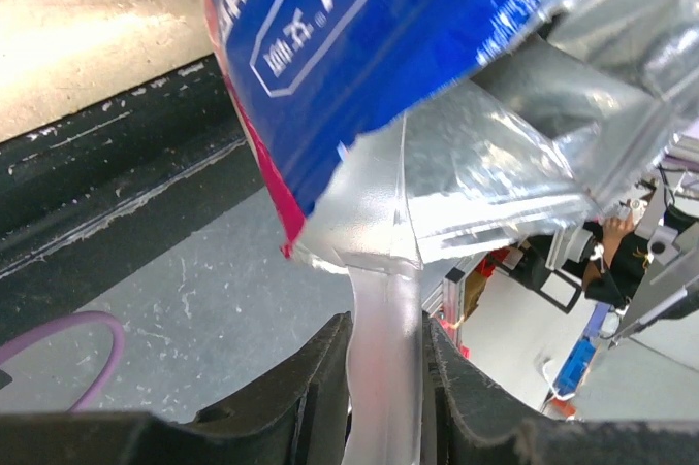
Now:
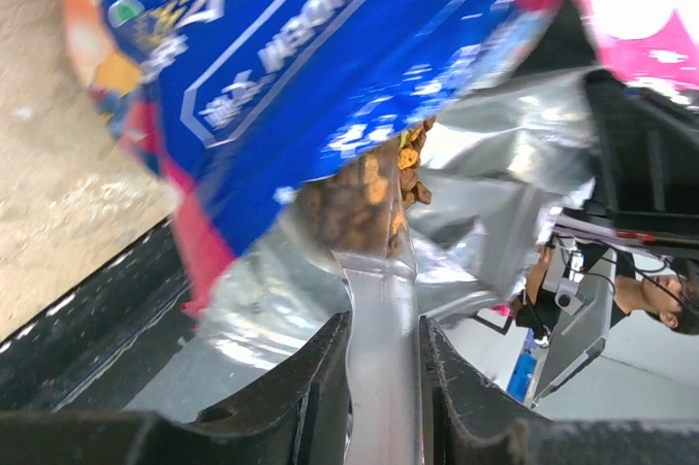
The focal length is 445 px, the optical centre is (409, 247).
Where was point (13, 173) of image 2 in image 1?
out of view
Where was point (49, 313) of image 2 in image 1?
[179, 73]
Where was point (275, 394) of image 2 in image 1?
on the gripper
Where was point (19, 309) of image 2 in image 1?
[156, 57]
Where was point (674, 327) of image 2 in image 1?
out of view
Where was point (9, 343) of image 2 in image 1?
[144, 89]
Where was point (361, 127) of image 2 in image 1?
moved
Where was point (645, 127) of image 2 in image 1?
out of view
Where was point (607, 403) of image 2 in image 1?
[666, 405]
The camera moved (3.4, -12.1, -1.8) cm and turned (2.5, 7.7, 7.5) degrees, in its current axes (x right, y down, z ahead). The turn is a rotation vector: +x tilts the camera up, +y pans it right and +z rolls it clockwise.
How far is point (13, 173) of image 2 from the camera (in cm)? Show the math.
Match in image 1: out of view, so can't triangulate
Estimated depth: about 24.6 cm
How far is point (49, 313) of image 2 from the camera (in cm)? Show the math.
Match in image 1: (179, 73)
Lens distortion: small
Corrected for the turn = (179, 73) rotated by (-2.5, -7.7, -7.5) degrees = (80, 118)
Shift in y = 118 - 313 = -195 px
Pixels from centre = 118 - 247 = -129 px
Depth = (focal length * move down - pixels from centre * move ahead) / shift = (445 * (-12.1) - (-129) * (-1.8)) / (-195) = (-5384.5 - 232.2) / (-195) = -5616.7 / (-195) = 28.8 cm
